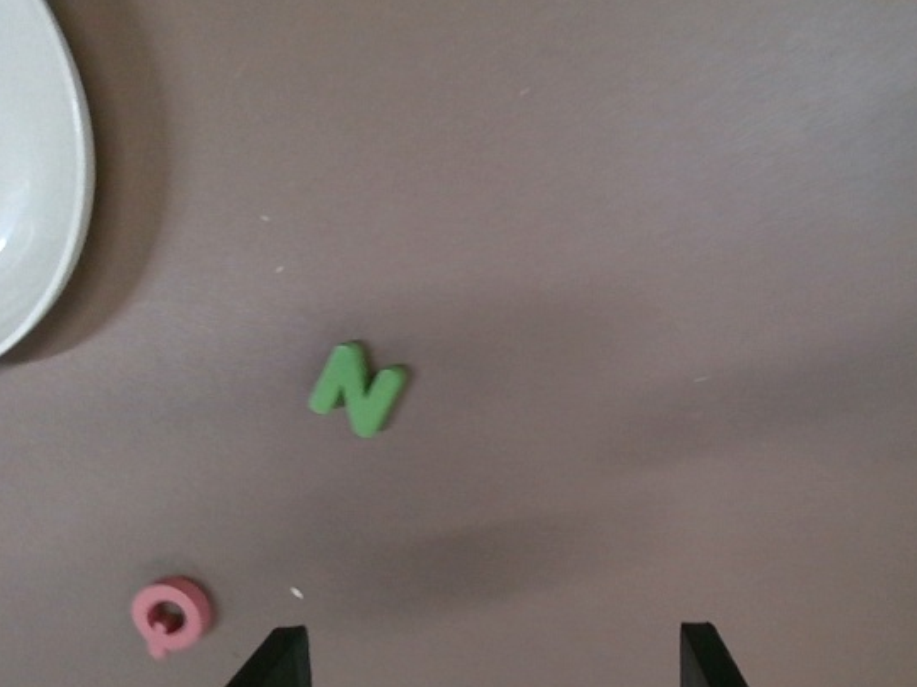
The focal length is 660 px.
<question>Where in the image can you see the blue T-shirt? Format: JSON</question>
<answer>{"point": null}</answer>
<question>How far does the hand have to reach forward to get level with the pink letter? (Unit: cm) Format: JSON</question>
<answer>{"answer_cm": 13.5}</answer>
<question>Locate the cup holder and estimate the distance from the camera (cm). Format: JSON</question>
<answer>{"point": null, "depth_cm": null}</answer>
